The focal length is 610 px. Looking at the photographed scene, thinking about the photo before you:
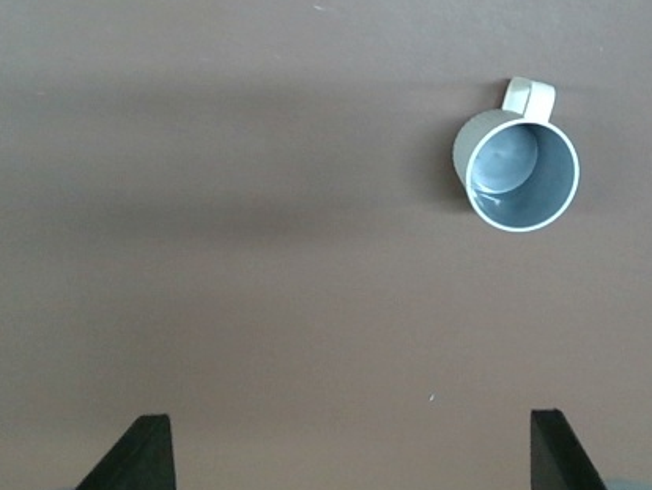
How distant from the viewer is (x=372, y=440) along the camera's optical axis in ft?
2.00

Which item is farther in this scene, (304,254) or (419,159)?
(304,254)

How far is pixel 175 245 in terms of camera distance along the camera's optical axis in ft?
1.82

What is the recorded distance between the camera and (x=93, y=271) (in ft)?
1.87

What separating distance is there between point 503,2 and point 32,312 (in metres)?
0.49

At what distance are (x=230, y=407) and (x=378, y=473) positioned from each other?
161 mm

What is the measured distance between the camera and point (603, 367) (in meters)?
0.57

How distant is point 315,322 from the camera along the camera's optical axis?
571mm

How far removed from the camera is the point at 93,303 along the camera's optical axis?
1.902 ft

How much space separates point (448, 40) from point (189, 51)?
210 millimetres

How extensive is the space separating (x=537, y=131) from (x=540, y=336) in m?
0.20

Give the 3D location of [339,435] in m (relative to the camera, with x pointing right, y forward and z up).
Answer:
(0.014, 0.609, -0.185)

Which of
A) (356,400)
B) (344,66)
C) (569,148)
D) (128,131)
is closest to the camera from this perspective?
(569,148)

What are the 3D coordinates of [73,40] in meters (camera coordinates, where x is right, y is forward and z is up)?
(-0.203, 0.503, 0.166)

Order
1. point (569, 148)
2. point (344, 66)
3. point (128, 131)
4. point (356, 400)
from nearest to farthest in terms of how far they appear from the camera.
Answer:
point (569, 148), point (344, 66), point (128, 131), point (356, 400)

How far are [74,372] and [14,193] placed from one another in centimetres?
17.6

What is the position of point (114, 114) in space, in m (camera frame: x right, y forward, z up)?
(-0.175, 0.520, 0.109)

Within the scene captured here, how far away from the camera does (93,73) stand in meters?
0.51

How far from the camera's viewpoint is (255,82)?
0.50 metres

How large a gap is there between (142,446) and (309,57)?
0.40 meters

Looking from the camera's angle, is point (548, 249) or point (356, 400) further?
point (356, 400)

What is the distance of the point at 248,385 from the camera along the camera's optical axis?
59.7 cm

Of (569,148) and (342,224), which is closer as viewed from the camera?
(569,148)
